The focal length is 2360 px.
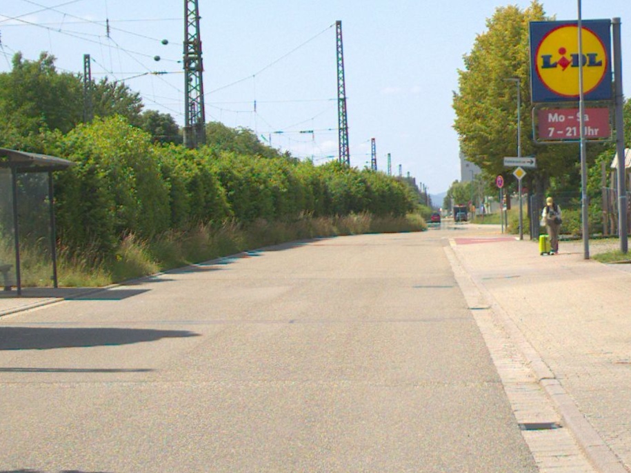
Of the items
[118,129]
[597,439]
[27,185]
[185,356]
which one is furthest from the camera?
[118,129]

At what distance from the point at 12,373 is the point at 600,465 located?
8.67 meters

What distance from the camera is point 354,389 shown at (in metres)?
18.9

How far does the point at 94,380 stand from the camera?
2006 cm

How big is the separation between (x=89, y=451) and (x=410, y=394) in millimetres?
4582

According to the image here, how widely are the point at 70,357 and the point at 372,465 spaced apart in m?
9.81

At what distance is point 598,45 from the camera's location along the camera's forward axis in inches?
2218

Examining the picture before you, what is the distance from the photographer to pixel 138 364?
21.9m

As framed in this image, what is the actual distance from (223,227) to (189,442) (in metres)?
57.0

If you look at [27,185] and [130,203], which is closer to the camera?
[27,185]

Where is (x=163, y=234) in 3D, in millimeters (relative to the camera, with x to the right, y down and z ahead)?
(-3503, -42, 54651)

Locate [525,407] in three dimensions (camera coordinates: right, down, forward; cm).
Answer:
(153, 124, 1723)

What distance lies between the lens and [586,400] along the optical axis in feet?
56.4

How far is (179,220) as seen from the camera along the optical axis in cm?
6211

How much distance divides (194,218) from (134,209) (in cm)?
1476

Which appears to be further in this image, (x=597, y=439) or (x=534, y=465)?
(x=597, y=439)

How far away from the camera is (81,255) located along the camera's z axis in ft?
153

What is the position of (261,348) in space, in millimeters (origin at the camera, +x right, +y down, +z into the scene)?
(-543, 1128, 23983)

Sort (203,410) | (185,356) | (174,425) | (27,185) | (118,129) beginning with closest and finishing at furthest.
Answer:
1. (174,425)
2. (203,410)
3. (185,356)
4. (27,185)
5. (118,129)

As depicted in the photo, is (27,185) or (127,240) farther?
(127,240)

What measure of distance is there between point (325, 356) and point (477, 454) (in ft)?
28.6

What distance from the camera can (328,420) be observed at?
16.4 metres

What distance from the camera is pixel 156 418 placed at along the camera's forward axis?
54.1ft
